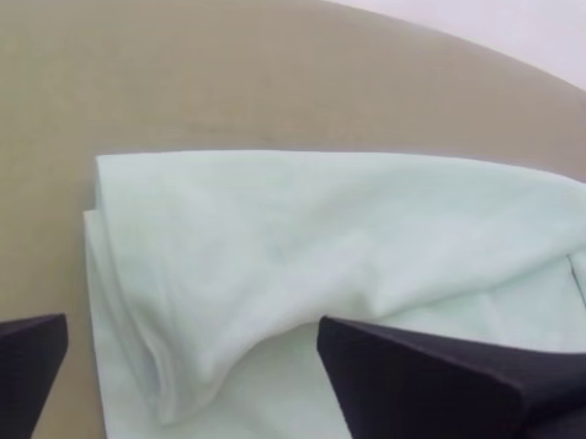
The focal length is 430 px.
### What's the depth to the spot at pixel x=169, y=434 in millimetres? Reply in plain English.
Its depth is about 174 millimetres.

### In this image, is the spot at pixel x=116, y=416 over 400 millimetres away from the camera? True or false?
False.

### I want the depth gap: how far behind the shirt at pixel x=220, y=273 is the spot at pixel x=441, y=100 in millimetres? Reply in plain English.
Around 168 millimetres, I think.

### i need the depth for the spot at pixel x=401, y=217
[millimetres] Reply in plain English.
The spot at pixel x=401, y=217 sits about 262 millimetres away.

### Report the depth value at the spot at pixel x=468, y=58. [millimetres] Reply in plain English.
405 millimetres from the camera.

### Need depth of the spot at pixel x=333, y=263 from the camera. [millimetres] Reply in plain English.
About 223 millimetres from the camera.

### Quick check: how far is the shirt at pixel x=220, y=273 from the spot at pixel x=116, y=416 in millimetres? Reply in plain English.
Close to 83 millimetres.

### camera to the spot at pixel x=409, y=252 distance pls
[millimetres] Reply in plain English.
The spot at pixel x=409, y=252 sits about 251 millimetres away.

